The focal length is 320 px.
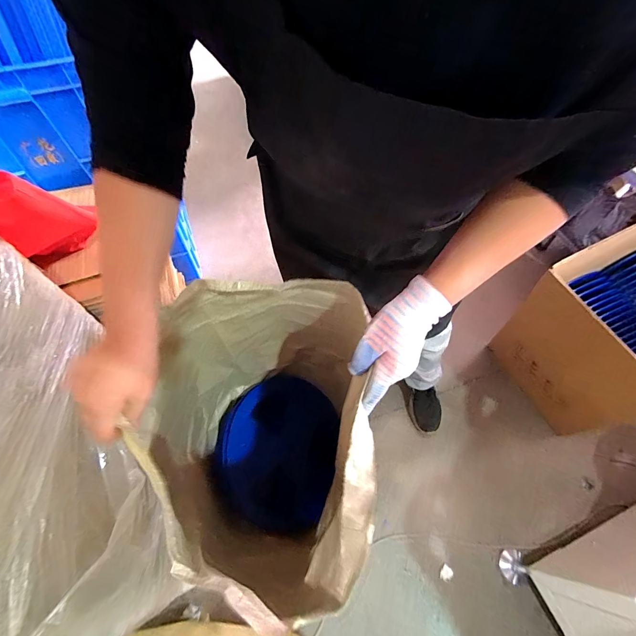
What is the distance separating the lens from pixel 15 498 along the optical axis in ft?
0.970

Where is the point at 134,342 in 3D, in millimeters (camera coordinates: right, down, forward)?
(-194, 26, 331)

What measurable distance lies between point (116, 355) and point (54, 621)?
24.1 cm

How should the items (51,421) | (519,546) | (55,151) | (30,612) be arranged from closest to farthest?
(30,612), (51,421), (55,151), (519,546)

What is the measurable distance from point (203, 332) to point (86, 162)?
2.239 ft

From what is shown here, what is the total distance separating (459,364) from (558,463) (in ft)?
1.343

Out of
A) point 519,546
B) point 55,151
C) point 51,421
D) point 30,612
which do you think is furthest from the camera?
point 519,546

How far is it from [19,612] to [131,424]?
167mm

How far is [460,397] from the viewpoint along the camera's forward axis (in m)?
1.086

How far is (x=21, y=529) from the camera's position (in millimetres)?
290

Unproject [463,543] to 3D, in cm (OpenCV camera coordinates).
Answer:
(40.7, 63.4, 89.3)

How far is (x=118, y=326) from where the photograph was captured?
0.325 meters

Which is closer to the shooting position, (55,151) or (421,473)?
(55,151)

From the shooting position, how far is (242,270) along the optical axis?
53.91 inches

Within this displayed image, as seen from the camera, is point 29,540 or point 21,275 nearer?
point 29,540

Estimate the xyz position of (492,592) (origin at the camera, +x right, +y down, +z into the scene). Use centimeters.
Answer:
(45.3, 71.7, 82.8)

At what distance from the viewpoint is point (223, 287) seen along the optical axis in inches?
16.67

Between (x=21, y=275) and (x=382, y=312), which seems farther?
(x=21, y=275)

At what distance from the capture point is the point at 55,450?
1.182 ft

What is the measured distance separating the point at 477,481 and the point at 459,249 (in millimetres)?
940

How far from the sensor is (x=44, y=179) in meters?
0.799

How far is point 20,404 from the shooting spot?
336 mm

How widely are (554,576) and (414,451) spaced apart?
410 mm
